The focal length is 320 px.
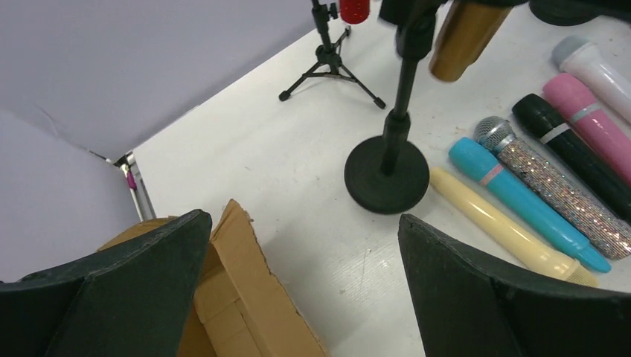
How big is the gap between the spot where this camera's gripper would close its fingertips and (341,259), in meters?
0.355

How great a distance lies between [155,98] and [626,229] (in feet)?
2.433

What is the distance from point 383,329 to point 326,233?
0.158 m

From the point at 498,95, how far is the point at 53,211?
694 mm

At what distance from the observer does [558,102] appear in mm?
455

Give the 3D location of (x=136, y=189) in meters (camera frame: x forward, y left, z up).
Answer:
(0.662, 0.366, -0.014)

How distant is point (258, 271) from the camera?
347mm

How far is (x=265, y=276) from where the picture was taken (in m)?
0.340

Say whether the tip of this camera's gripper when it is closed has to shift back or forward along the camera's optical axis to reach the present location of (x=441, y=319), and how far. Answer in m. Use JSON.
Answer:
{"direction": "back", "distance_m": 0.052}

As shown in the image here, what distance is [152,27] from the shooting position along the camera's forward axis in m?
0.496

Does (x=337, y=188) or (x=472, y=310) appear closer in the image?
(x=472, y=310)

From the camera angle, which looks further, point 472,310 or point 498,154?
point 498,154

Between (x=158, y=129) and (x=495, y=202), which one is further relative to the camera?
(x=158, y=129)

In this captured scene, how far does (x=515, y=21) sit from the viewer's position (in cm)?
54.6

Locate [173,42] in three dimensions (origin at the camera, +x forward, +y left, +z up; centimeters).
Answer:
(53.5, 23.4, 23.4)

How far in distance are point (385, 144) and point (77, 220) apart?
0.472 m

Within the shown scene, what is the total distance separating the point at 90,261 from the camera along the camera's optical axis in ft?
0.282

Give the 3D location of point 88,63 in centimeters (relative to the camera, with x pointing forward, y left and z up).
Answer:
(48.9, 34.7, 18.3)

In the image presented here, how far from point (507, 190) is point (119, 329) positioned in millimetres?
470

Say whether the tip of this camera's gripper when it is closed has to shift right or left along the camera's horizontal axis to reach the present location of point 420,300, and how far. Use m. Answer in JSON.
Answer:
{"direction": "right", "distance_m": 0.044}

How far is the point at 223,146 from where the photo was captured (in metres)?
0.610

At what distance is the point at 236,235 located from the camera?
0.375m

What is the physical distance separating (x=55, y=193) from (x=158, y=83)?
0.245m

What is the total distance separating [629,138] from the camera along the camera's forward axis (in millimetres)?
420

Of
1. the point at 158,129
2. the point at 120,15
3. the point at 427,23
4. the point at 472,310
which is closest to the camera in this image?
the point at 472,310

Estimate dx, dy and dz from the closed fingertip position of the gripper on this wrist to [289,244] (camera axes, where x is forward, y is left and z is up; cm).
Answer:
(36.6, 3.4, -8.2)

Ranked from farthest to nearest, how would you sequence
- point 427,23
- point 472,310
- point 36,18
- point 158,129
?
1. point 158,129
2. point 36,18
3. point 427,23
4. point 472,310
